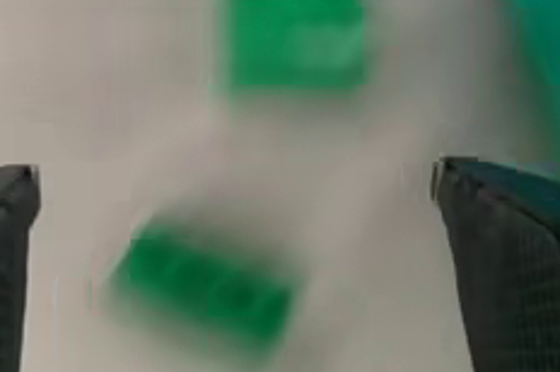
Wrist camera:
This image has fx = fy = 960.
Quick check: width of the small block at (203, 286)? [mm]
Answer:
15
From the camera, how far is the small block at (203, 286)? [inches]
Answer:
6.9
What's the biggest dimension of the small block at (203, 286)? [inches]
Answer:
1.3
